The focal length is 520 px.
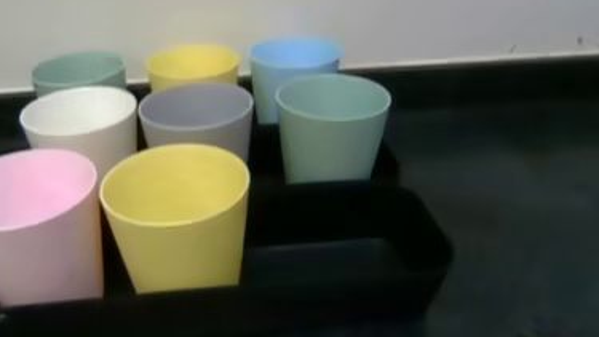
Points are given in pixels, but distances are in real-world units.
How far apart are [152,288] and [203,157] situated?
2.97 inches

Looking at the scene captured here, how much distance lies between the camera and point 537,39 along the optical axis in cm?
53.1

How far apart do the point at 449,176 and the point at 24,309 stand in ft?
1.090

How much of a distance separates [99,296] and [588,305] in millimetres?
276

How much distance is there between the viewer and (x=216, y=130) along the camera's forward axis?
1.027 feet

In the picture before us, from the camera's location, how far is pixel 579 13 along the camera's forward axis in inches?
20.79

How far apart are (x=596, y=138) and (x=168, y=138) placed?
0.406 meters

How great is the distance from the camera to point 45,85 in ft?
1.220

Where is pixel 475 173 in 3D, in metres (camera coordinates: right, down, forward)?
(0.142, 0.005, 0.447)

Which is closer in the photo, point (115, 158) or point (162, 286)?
point (162, 286)

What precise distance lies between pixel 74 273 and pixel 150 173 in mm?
67

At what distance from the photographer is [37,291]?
0.773 feet

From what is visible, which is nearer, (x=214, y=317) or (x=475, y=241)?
(x=214, y=317)

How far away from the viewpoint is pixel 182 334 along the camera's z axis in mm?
266

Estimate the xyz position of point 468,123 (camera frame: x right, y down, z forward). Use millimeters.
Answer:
(163, -43, 537)

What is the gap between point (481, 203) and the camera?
0.406 m

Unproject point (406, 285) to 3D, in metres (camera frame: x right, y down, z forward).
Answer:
(0.055, 0.061, 0.276)

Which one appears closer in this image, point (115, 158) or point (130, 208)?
point (130, 208)

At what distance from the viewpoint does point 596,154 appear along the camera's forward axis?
0.486 meters

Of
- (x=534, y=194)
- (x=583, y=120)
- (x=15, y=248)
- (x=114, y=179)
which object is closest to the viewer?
(x=15, y=248)

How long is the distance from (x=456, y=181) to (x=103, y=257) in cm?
28.4

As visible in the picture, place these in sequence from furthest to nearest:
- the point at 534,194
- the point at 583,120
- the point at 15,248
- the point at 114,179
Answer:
the point at 583,120, the point at 534,194, the point at 114,179, the point at 15,248

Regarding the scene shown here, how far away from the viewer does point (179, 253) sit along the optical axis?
234mm
